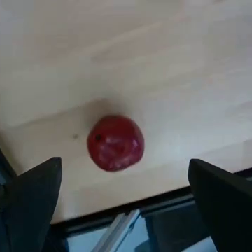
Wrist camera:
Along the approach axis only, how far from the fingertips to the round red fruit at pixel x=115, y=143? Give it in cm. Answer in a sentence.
Projected onto the approach axis, the distance from the fingertips to the round red fruit at pixel x=115, y=143 comes to 6.4 cm.

